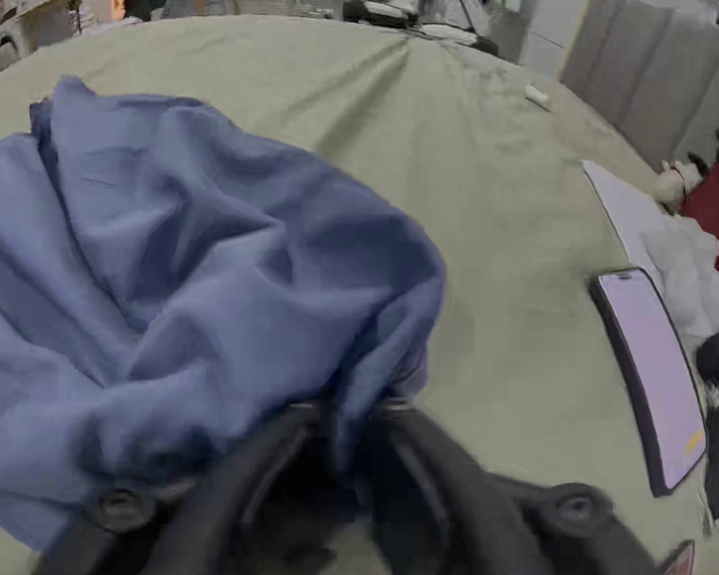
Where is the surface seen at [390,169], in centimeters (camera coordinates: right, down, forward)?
(2.1, -8.0, 19.7)

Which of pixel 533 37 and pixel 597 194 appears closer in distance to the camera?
pixel 597 194

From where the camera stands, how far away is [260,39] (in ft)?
1.22

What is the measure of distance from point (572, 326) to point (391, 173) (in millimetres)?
152

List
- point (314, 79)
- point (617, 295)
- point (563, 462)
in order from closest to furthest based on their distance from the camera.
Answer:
point (563, 462) → point (617, 295) → point (314, 79)

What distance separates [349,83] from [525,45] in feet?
9.06

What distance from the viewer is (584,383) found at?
0.424 feet

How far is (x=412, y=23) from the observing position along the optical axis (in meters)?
2.48

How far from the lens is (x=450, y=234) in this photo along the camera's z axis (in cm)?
17.2

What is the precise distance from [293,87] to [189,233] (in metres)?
0.22

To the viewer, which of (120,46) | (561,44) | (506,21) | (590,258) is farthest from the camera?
(506,21)

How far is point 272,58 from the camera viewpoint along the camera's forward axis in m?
0.31

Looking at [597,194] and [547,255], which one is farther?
[597,194]

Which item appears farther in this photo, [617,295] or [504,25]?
[504,25]

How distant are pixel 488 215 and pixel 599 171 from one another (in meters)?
0.24

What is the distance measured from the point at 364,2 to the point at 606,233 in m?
3.43

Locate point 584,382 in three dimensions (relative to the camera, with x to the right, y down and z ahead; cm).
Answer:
(11.9, 5.4, 13.0)

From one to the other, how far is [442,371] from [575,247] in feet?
0.50

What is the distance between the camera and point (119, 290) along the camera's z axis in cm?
11.8

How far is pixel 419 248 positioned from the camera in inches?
4.71

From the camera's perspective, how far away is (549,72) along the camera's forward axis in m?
1.90

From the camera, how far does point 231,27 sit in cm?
43.0

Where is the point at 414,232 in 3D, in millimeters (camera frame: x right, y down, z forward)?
(22, -22, 120)
